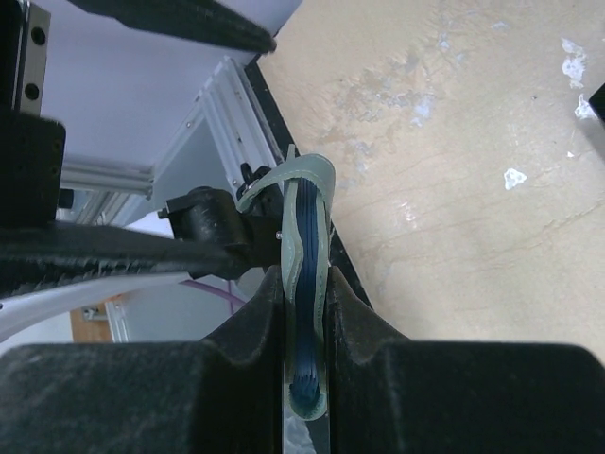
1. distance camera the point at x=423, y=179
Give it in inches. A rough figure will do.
It's about 14 in away.
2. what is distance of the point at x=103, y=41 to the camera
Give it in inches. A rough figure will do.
It's about 18 in away.
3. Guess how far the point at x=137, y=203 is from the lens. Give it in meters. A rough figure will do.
0.75 m.
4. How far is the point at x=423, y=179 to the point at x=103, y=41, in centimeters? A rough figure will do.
Around 43 cm.
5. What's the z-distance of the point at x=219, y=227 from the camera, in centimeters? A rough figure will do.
36 cm from the camera.
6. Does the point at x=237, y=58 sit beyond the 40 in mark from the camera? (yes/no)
No.
